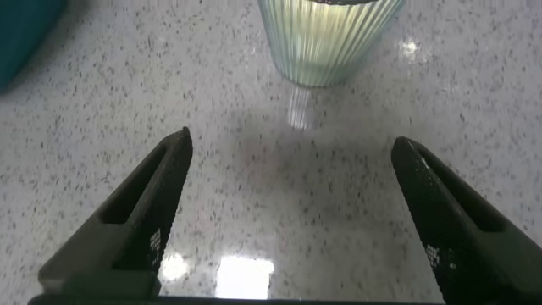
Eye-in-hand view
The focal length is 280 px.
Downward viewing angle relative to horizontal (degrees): 81
